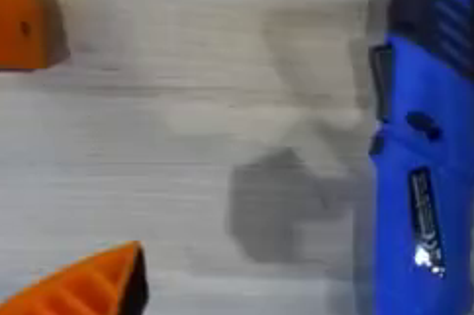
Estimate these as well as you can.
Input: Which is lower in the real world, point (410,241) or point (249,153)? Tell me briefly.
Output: Point (249,153) is lower.
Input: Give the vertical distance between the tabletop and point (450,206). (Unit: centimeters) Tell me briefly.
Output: It's 4.1 centimeters up.
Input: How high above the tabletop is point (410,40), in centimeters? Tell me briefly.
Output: It's 3.5 centimeters up.
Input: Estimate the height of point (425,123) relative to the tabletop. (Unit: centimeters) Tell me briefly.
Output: Its height is 3.9 centimeters.
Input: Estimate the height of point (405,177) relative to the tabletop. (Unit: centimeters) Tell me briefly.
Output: Its height is 4.1 centimeters.
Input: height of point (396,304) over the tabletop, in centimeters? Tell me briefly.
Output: It's 4.0 centimeters up.
